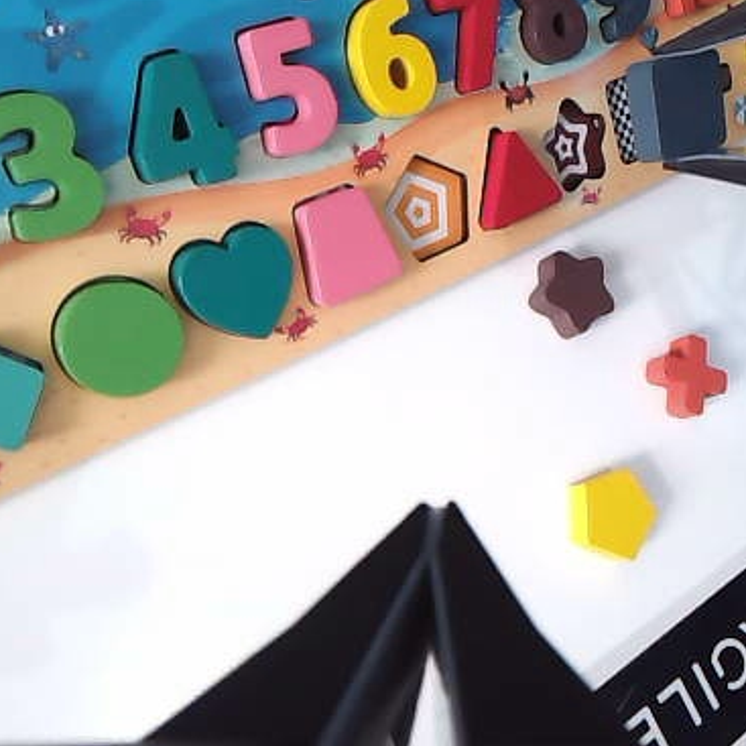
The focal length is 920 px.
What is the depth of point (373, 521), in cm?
29.7
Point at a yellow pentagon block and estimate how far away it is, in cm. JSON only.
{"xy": [612, 511], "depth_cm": 33.1}
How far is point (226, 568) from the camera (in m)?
0.272
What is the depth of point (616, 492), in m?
0.333
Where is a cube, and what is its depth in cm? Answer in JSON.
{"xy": [690, 104], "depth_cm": 28.8}
